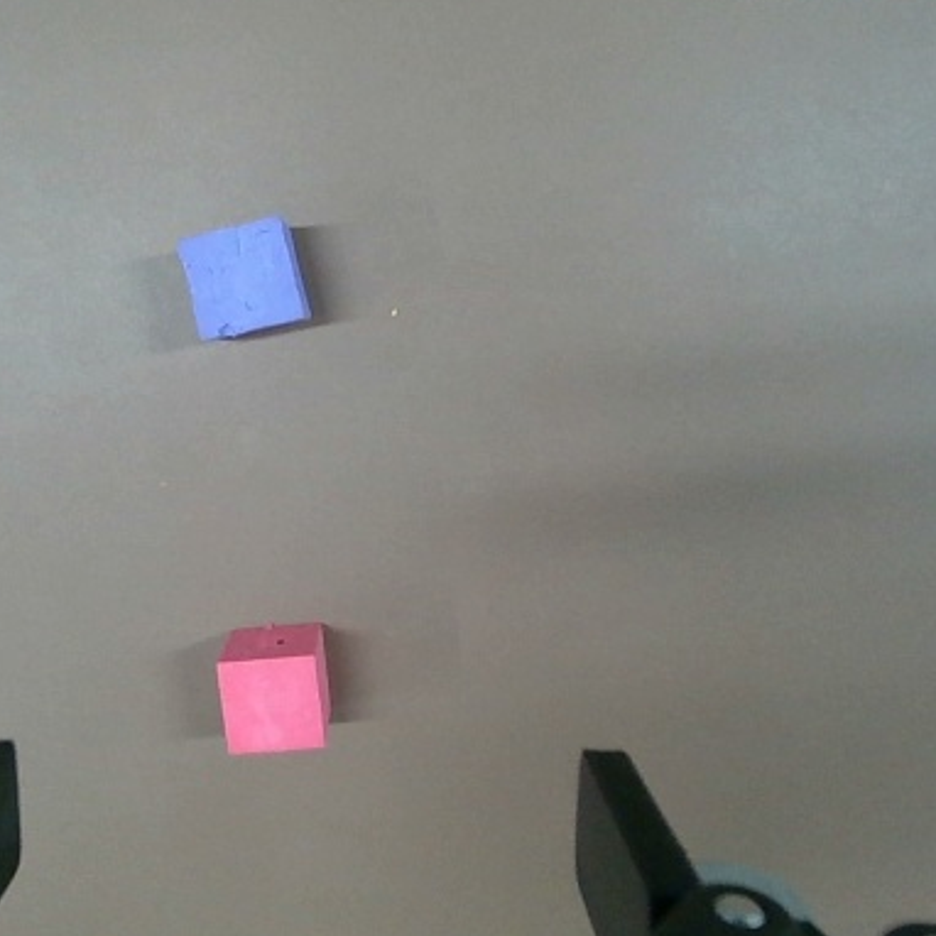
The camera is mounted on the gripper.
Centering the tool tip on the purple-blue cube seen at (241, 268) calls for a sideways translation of 6 centimetres to the left.
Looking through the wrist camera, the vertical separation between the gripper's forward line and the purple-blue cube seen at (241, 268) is 13 centimetres up.
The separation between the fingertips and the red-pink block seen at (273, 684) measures 42 centimetres.
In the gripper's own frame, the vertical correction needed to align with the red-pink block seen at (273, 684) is 12 centimetres down.
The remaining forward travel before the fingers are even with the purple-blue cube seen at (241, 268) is 39 centimetres.
